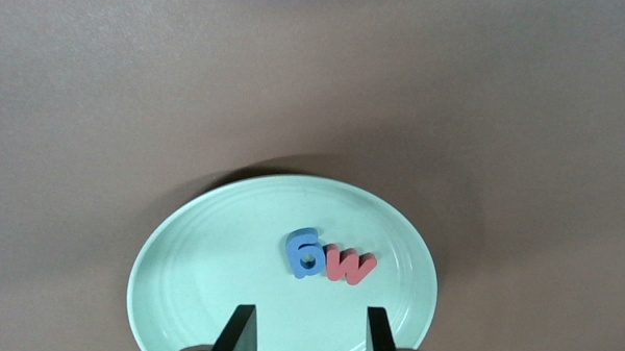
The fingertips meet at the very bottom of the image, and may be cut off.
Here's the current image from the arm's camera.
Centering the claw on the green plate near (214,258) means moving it 7.1 cm left and 0.6 cm up.
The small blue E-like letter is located 10.7 cm from the end effector's fingertips.
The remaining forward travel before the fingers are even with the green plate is 10.3 cm.
